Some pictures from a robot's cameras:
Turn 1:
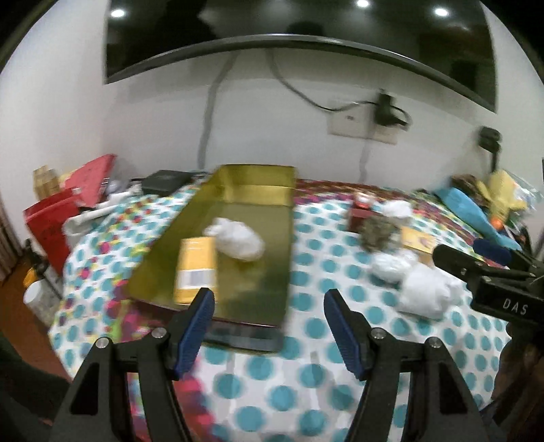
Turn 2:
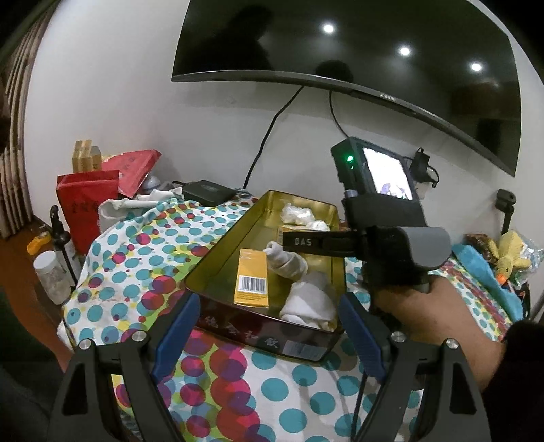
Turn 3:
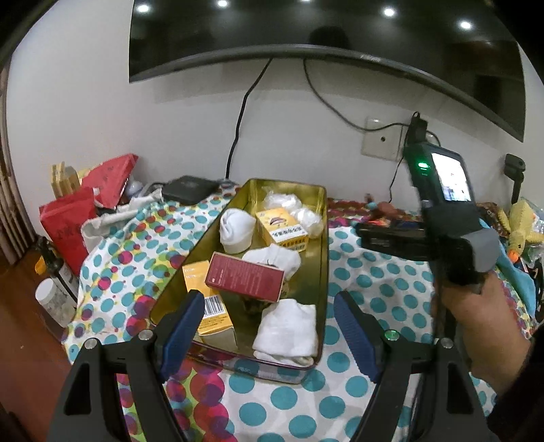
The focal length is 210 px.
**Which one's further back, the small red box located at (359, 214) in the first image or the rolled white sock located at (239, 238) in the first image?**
the small red box

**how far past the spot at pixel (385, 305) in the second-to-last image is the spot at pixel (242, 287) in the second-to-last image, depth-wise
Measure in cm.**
6.2 centimeters

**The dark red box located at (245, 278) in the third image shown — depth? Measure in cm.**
16.2 centimeters

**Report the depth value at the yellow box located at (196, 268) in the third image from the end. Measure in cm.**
17.8 centimeters

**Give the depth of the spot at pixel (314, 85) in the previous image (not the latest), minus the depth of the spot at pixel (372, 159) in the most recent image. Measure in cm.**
-5.7 centimeters

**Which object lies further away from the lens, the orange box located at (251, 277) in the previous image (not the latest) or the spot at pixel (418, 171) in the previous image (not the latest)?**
the spot at pixel (418, 171) in the previous image (not the latest)

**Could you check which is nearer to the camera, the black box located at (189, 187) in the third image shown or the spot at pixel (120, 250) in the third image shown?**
the spot at pixel (120, 250) in the third image shown

